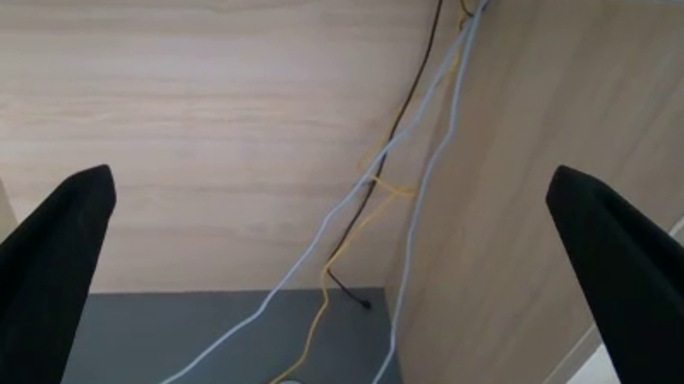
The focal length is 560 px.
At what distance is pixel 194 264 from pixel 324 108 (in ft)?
1.45

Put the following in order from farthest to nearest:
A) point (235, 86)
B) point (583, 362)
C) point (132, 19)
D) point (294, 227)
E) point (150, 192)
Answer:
point (294, 227)
point (150, 192)
point (235, 86)
point (132, 19)
point (583, 362)

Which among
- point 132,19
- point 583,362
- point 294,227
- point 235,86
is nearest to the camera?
point 583,362

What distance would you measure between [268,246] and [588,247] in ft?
3.40

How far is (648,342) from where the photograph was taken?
0.10 m

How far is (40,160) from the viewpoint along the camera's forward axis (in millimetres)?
906

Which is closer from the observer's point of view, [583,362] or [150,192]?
[583,362]

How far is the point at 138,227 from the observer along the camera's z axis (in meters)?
1.05

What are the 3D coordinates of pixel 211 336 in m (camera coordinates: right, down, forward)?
(-0.261, 0.296, 1.138)

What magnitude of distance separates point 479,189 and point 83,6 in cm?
59.1

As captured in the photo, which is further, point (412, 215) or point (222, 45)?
point (412, 215)

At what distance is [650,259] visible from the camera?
0.349ft

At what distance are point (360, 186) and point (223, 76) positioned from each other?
0.33 metres

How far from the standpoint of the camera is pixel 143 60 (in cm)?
82.0

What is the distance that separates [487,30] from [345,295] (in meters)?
0.65

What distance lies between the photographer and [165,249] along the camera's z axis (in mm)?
1099

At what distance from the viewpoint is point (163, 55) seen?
2.688 feet

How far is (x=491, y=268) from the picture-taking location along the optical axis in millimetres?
787

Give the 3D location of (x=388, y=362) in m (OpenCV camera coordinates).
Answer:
(0.092, 0.343, 1.145)

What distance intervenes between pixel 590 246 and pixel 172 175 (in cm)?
92.1

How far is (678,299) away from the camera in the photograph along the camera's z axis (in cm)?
9.7

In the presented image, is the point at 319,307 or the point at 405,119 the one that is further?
the point at 319,307

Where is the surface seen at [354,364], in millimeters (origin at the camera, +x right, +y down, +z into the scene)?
(25, 345, 1135)
